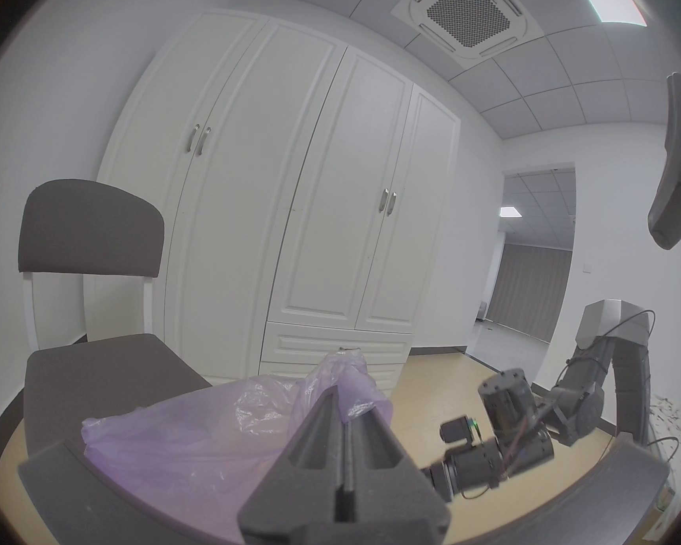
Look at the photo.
(1) What is the depth value of the spot at (337, 267), in m? Number only.
Solution: 0.848
(2) What depth does the camera see the spot at (279, 349) at, in m? Number only.
Solution: 0.800
(3) Camera-to-spot at (306, 335) range, in m? Number only.
Solution: 0.834
(4) Quick one: depth of the spot at (178, 196), in m? Number only.
Solution: 0.577
(5) What depth would a depth sensor at the camera report for the spot at (353, 346), in m? Number only.
Solution: 0.924
(6) Is it more than 0.3 meters from the camera to the spot at (378, 113)?
Solution: Yes.
(7) Where along the depth axis is the spot at (290, 265), counting from the camera, in m? Number only.
Solution: 0.771
